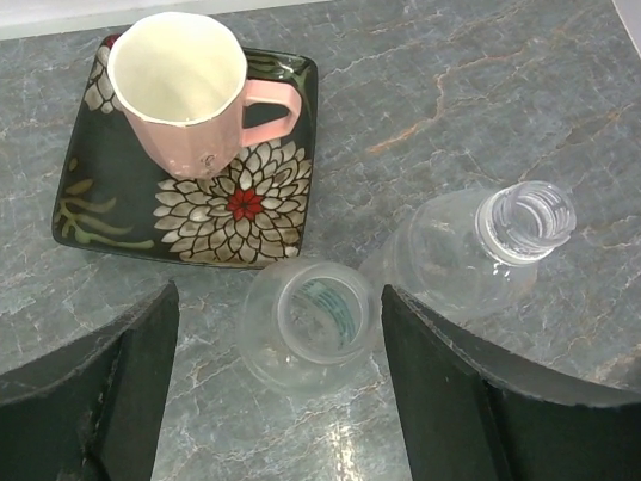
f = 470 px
Question: In the picture, would the pink mug be moved right or left to get to the bottle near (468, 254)?
Answer: Right.

Question: With the camera as the reference point, is the bottle farther or closer than the pink mug?
Answer: Closer.

Question: Check this for me: is the pink mug narrower than 6 centimeters? True or false?
Answer: False.

Question: Starting at the bottle in the picture, would you move down or up to reach the pink mug?
Answer: Up.

